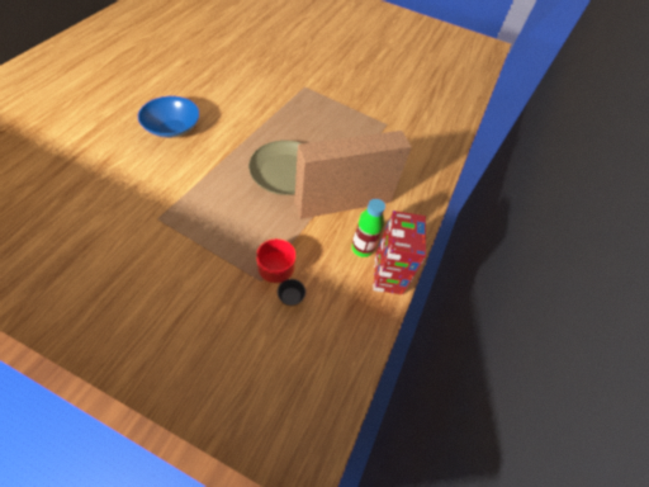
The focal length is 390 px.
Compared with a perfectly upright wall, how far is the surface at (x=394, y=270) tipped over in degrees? Around 0 degrees
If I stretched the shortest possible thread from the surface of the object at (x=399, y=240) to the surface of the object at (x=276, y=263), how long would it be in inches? Around 6 inches
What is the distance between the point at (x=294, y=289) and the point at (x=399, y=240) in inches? Around 9 inches
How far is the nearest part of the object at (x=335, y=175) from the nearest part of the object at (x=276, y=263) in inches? Around 4 inches
